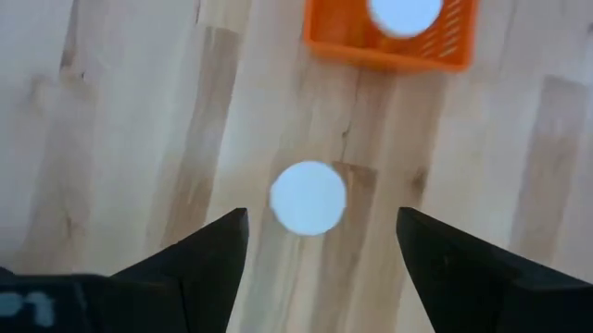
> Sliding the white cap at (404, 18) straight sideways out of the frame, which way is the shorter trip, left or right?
right
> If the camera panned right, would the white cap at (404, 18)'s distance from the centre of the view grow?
no
